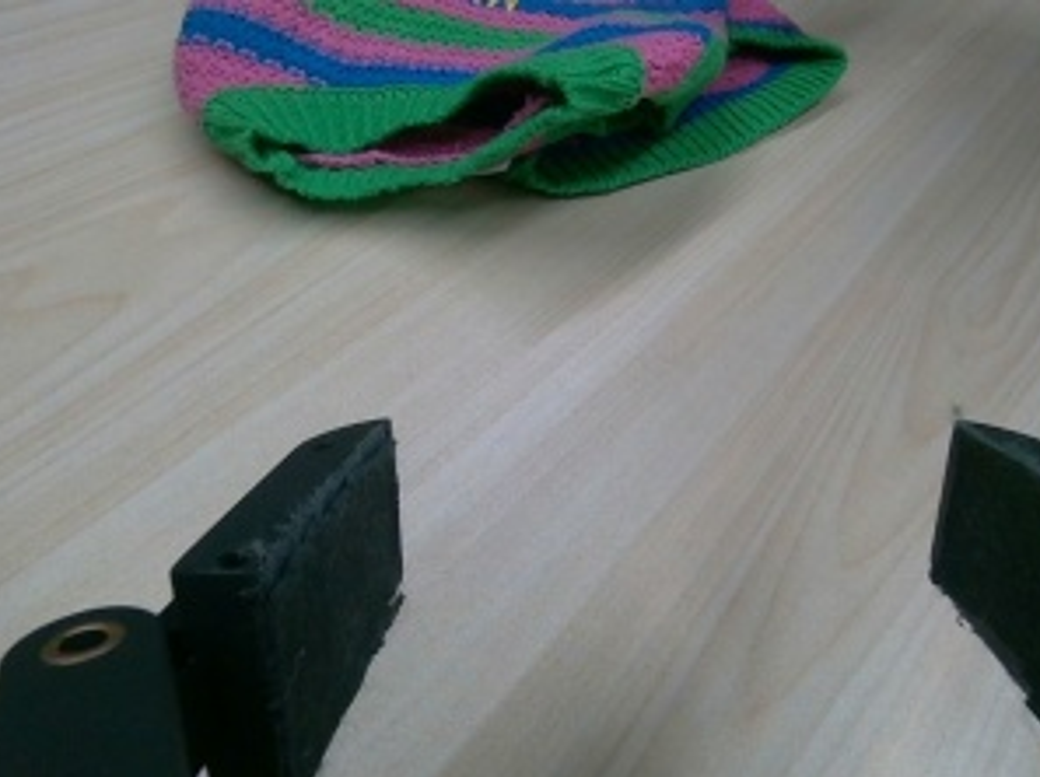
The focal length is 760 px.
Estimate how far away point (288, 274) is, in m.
0.19
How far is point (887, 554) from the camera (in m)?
0.17
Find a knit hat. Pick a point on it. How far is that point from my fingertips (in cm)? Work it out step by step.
Where the fingertips would meet: at (667, 470), depth ≈ 11.4 cm
Knit hat: at (369, 96), depth ≈ 22.0 cm
Ahead = object depth − fingertip depth = 22.0 − 11.4 = 10.6 cm
Right of the fingertips ≈ -7.7 cm
Down from the fingertips ≈ -10.2 cm
Straight-line distance = √(ahead² + right² + down²) = √(10.6² + (-7.7)² + (-10.2)²) = 16.6 cm
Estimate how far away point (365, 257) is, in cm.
19.8
